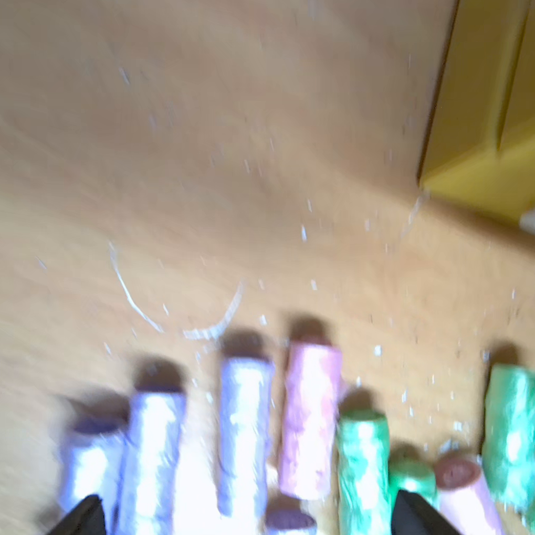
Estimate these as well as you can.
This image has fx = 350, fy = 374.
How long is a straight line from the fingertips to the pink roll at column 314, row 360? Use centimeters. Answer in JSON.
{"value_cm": 15.9}

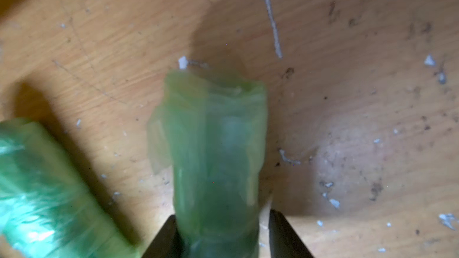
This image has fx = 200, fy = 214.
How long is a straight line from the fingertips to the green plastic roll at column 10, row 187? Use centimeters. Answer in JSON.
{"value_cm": 9.5}

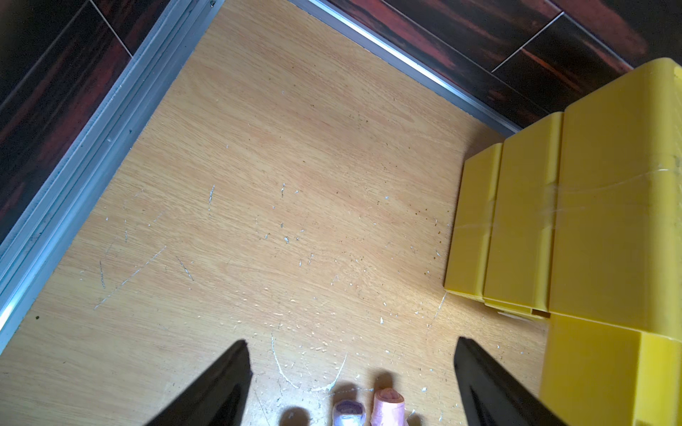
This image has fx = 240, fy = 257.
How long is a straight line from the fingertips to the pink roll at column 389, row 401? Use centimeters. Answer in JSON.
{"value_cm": 25.2}

